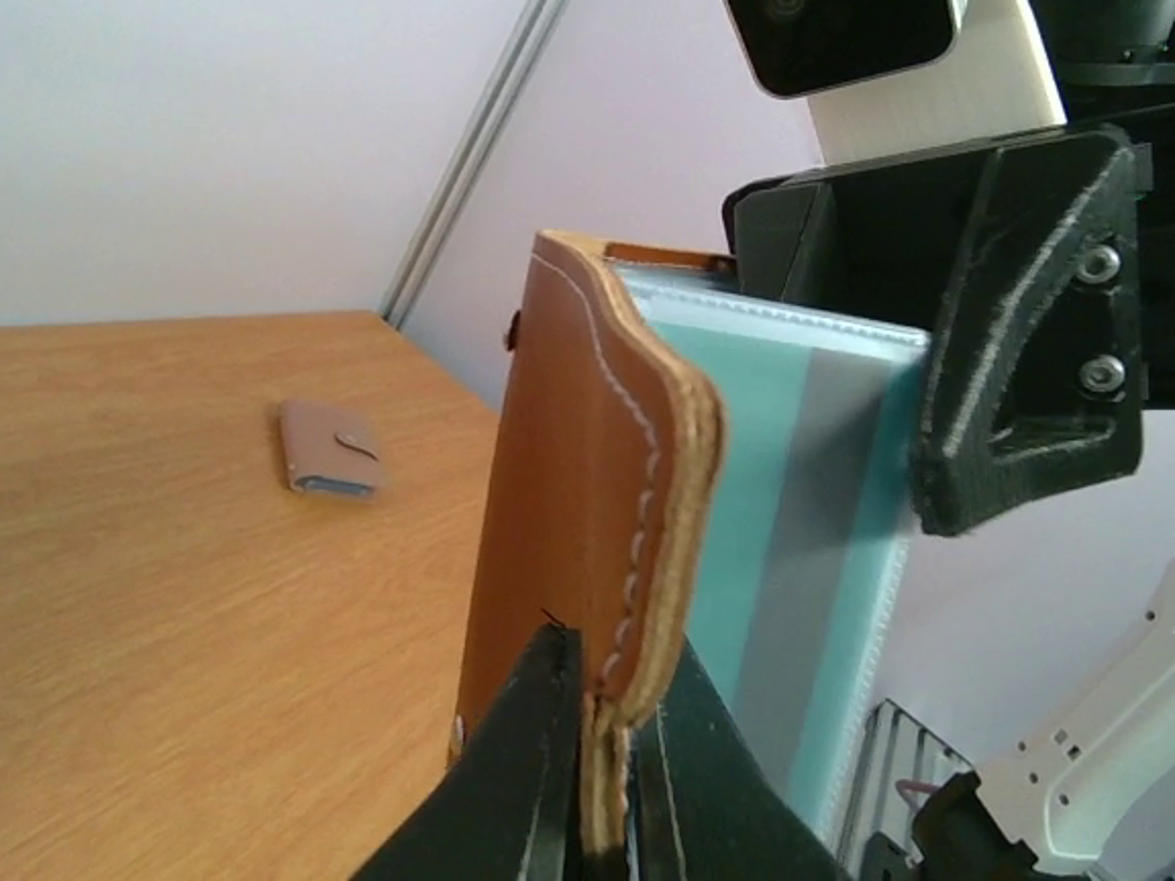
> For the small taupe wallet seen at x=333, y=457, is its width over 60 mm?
Yes
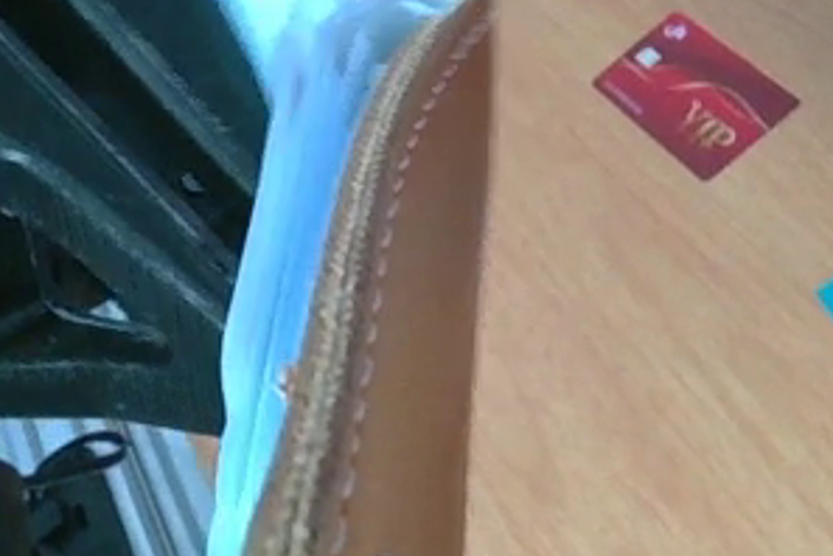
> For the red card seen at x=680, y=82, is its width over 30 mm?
Yes
